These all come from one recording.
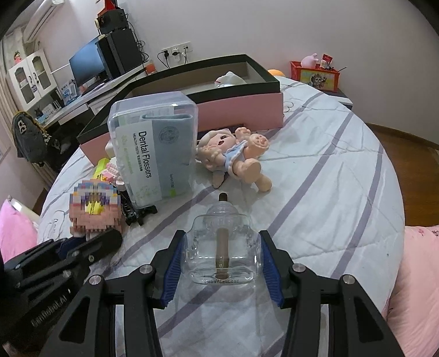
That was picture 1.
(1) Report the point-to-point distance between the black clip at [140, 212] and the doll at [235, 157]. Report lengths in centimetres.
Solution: approx. 9.4 centimetres
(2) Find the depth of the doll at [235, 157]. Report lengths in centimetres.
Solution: approx. 12.9 centimetres
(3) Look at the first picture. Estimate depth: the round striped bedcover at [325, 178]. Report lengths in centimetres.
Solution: approx. 14.0 centimetres
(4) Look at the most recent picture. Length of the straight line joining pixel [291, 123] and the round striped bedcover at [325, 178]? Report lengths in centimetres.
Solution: approx. 9.3 centimetres
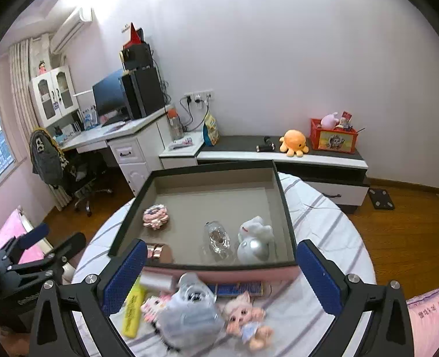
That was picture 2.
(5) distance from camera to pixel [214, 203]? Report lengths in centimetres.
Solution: approx. 36.2 centimetres
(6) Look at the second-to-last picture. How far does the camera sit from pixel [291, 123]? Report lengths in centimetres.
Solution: approx. 20.3 centimetres
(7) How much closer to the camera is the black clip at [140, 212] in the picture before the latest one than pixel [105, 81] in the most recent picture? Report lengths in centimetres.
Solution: 107.5 centimetres
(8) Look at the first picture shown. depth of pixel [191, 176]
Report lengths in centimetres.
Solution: approx. 14.7 centimetres
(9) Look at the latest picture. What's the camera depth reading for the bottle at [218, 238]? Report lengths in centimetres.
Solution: approx. 26.4 centimetres
